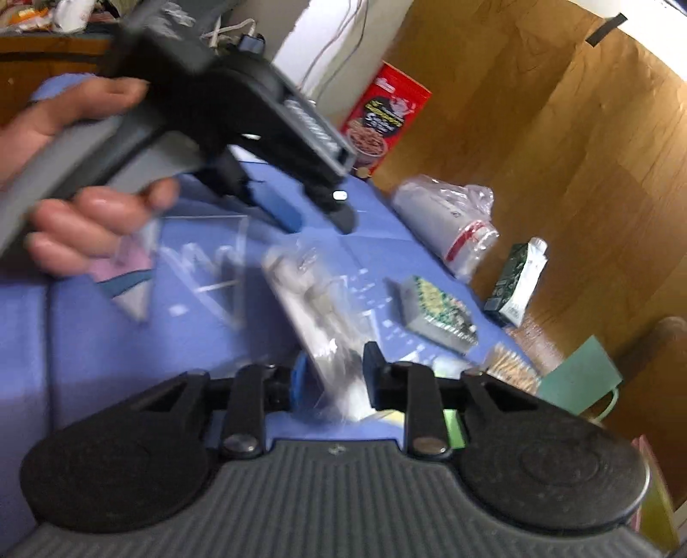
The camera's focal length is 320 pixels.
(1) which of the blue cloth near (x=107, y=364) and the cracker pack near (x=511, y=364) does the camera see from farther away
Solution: the cracker pack
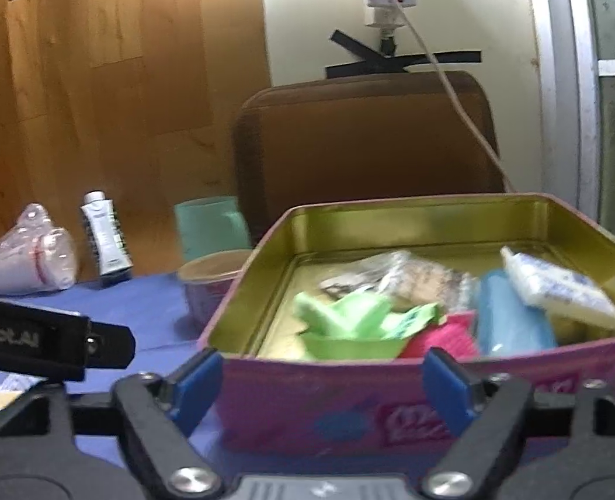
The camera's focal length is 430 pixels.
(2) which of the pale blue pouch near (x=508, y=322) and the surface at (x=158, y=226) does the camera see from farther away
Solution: the surface at (x=158, y=226)
